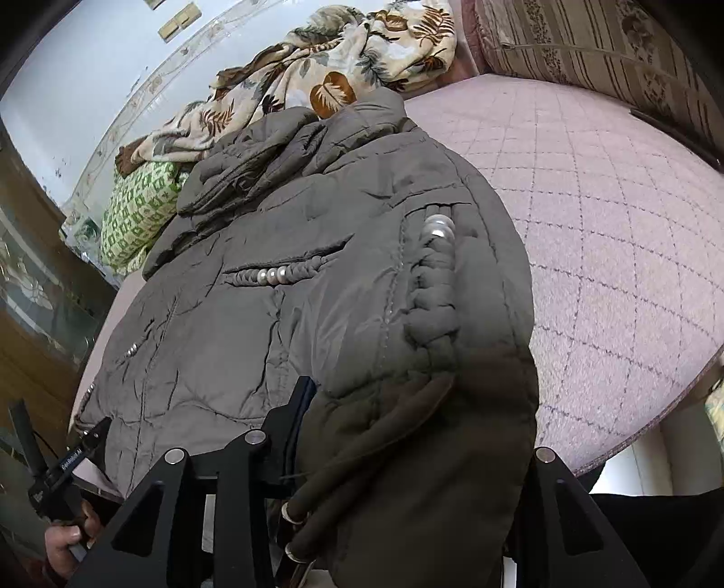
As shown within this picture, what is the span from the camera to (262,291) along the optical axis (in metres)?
0.166

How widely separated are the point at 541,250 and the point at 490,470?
0.121 meters

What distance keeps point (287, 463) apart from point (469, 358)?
5.9cm

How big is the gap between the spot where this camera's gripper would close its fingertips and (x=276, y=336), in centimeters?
4.9

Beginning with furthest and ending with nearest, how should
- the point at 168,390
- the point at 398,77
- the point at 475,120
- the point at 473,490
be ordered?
the point at 398,77, the point at 475,120, the point at 168,390, the point at 473,490

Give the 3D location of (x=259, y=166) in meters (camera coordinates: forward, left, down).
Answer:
(0.292, 0.120, -0.178)

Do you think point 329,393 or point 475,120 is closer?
point 329,393

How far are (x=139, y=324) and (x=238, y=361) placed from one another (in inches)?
10.45

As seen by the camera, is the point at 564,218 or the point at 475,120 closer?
the point at 564,218

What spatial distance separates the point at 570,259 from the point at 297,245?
163 millimetres

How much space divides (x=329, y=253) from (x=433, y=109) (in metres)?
0.382

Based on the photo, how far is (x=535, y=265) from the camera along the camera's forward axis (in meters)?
0.123

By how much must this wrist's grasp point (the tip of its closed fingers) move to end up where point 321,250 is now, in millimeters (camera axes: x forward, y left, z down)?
(25, 21, -71)

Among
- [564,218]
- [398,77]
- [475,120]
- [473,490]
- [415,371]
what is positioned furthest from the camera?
[398,77]

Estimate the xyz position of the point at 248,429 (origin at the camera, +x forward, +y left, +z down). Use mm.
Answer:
(110, 49, 52)

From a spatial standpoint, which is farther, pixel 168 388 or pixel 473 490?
pixel 168 388

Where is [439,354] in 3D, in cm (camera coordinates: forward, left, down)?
(7.3, -2.2, 1.2)

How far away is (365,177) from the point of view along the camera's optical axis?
7.25 inches

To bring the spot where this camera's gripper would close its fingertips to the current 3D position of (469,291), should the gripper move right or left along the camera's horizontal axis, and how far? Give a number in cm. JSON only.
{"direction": "right", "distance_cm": 3.4}

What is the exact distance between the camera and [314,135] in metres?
0.307

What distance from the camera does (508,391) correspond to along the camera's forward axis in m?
0.065

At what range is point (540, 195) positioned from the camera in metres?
0.144

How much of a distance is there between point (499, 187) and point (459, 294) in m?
0.138

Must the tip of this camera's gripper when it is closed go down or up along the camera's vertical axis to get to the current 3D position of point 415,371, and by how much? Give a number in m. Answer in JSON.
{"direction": "up", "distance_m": 0.020}

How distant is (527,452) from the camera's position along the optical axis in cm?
5.8

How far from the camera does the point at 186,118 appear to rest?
1.906 ft

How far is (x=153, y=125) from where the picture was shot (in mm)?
668
